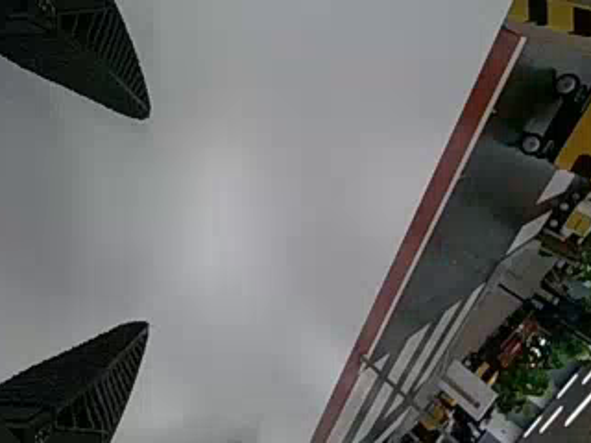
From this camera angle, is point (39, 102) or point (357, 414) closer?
point (39, 102)

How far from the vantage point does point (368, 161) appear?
0.378 m

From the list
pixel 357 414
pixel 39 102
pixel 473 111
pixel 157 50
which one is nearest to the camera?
pixel 39 102

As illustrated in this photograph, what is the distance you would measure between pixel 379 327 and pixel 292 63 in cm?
335.7

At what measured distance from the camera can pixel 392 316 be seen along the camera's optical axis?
345.1 centimetres

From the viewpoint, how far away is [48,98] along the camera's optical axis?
174 mm

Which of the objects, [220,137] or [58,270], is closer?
[58,270]

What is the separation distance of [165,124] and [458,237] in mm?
3752

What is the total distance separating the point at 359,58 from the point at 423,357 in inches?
215.49

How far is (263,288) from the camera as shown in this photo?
368 millimetres

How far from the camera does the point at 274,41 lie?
0.776ft

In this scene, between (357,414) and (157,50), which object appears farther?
(357,414)

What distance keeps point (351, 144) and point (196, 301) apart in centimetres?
18.3

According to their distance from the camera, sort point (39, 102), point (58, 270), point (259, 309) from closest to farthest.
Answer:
point (39, 102) < point (58, 270) < point (259, 309)

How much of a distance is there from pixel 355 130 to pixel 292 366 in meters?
0.321

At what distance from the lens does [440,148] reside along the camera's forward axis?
0.471 metres

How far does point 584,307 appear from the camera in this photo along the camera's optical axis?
24.207 ft

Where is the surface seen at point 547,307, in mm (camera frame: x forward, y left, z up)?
(7662, -4966, -1693)

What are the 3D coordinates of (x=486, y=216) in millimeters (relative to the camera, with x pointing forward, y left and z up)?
(3904, -1902, 46)

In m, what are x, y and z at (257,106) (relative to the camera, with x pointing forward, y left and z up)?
(0.254, 0.024, 0.073)

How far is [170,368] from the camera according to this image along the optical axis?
336mm

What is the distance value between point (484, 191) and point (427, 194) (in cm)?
110.3

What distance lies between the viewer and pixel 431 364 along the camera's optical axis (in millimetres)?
5714
